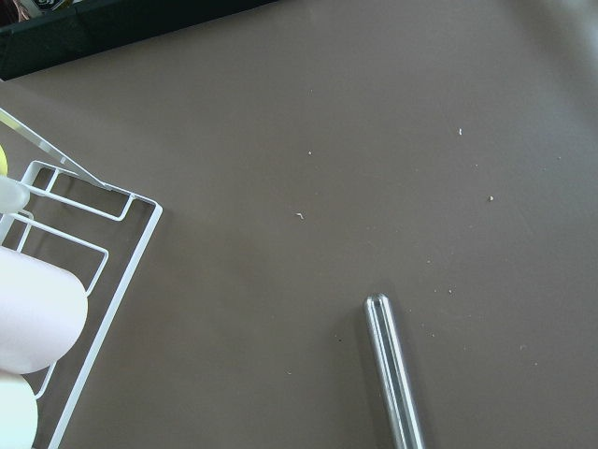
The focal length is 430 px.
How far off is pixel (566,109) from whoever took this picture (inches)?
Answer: ~16.7 in
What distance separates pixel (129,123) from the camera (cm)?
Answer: ~43.1 cm
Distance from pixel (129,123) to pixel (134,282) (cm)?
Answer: ~15.9 cm
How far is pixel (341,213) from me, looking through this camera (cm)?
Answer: ~40.2 cm
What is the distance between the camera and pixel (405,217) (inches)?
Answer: ~15.8 in
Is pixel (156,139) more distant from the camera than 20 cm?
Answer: yes
